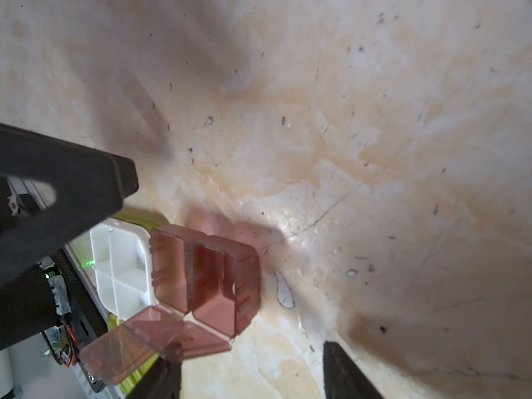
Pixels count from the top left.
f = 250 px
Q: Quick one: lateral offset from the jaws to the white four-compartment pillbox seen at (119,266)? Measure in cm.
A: That's 8.4 cm left.
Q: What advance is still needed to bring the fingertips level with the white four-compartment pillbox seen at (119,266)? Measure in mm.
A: That'd be 70 mm.
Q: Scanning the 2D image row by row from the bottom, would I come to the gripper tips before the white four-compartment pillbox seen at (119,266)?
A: Yes.
